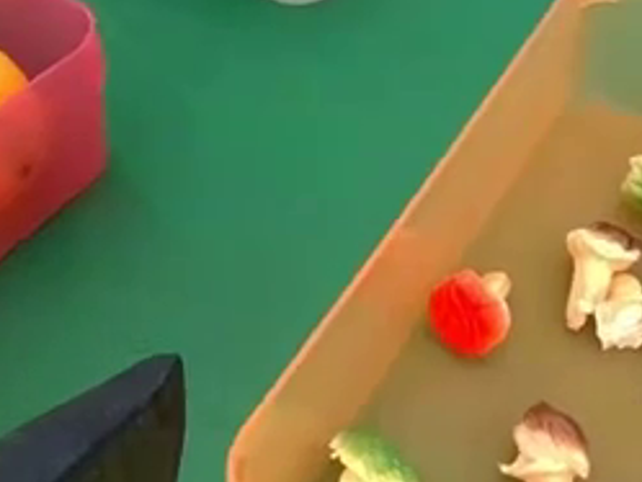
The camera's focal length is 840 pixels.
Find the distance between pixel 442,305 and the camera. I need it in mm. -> ~279 mm
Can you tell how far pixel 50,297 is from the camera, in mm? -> ~306 mm
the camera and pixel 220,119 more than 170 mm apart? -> yes
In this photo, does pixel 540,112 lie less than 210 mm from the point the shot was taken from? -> no
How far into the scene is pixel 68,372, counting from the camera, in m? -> ~0.288 m
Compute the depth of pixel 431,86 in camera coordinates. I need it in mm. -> ~369 mm
